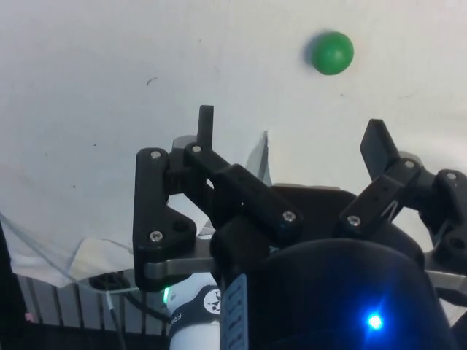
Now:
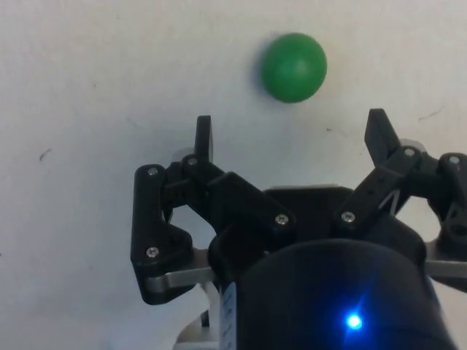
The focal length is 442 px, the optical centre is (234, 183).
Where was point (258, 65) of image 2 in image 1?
[308, 46]
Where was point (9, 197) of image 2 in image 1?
[117, 105]
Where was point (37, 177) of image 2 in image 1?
[141, 95]
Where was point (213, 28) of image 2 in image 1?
[286, 19]
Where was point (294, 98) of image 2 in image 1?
[329, 72]
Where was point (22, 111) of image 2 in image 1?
[147, 49]
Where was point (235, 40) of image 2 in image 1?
[297, 28]
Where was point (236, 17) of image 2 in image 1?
[302, 15]
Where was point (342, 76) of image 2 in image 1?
[358, 62]
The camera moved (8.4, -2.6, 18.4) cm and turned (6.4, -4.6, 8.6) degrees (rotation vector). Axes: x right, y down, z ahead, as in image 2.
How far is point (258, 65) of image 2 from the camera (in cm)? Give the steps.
Same point in image 1: (308, 46)
Lens distortion: small
Without the rotation = (308, 46) rotated by (-6.4, 4.6, -8.6) degrees = (325, 85)
Disparity in x = 325 − 258 = 67 px
Pixels from centre = 325 − 234 = 91 px
Depth = (focal length × move right − pixels from centre × move ahead) ÷ disparity = (442 × 8.4 − 91 × 18.4) ÷ 67 = (3712.8 − 1674.4) ÷ 67 = 2038.4 ÷ 67 = 30.4 cm
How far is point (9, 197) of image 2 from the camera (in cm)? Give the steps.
Same point in image 1: (117, 105)
Lens distortion: small
Without the rotation = (117, 105) rotated by (-6.4, 4.6, -8.6) degrees = (149, 171)
Disparity in x = 149 − 9 = 140 px
Pixels from centre = 149 − 234 = -85 px
Depth = (focal length × move right − pixels from centre × move ahead) ÷ disparity = (442 × 8.4 − (-85) × 18.4) ÷ 140 = (3712.8 − (-1564)) ÷ 140 = 5276.8 ÷ 140 = 37.7 cm
